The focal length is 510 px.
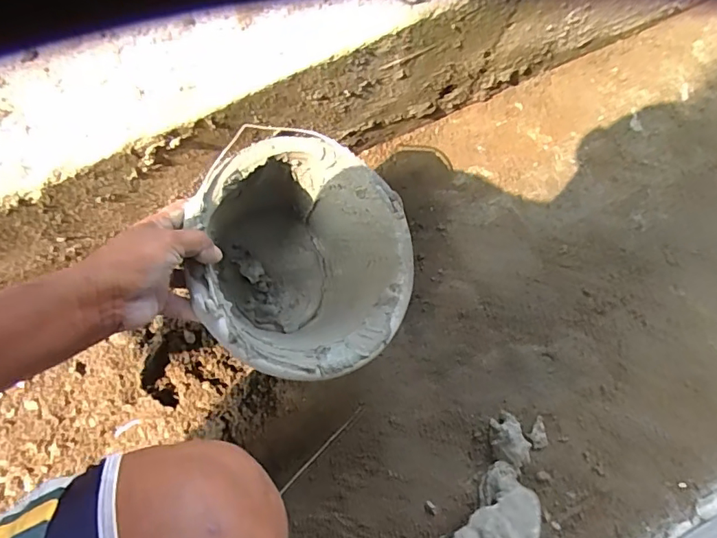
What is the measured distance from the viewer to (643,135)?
80.8 centimetres

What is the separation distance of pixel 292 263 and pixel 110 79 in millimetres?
308

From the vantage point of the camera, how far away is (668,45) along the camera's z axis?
0.870 metres

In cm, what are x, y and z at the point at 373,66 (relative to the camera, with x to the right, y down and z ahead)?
(1.8, -24.2, 61.0)

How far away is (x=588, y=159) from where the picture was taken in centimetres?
79.2

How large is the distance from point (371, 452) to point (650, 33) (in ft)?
2.758

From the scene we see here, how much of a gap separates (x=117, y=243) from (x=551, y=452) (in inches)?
21.68

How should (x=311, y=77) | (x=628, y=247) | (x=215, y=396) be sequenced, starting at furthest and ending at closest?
(x=628, y=247) > (x=215, y=396) > (x=311, y=77)

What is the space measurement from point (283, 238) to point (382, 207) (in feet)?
0.655

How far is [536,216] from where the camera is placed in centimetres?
75.3

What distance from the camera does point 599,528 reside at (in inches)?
24.01

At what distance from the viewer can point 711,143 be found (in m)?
0.802

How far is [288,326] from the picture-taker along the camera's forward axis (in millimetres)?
668

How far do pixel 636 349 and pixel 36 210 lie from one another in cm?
75.7

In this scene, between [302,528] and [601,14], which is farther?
[601,14]

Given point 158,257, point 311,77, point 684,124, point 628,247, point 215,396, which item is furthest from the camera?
point 684,124

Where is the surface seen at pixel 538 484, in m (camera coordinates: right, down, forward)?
(0.222, 0.266, 0.629)

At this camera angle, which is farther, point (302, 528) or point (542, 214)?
point (542, 214)

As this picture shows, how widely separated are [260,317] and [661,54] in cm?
79.4

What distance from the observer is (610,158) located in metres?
0.792

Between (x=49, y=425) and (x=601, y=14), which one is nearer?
(x=49, y=425)

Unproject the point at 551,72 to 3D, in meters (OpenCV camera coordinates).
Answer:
(0.319, -0.326, 0.843)

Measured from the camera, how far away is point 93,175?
54.9 centimetres
